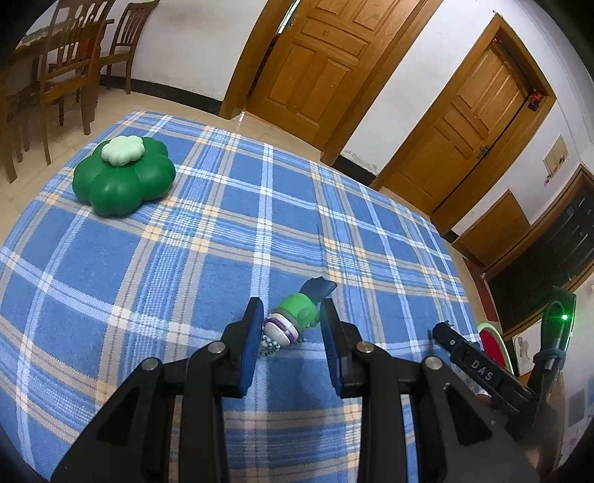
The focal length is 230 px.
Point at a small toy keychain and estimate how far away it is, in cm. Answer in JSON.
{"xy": [296, 314], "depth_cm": 11.7}
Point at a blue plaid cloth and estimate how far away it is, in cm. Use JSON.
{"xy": [104, 269], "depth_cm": 10.9}
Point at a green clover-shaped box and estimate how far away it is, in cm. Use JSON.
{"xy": [114, 190], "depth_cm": 12.1}
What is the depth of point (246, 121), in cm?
162.3
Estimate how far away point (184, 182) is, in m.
0.186
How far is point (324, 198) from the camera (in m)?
0.266
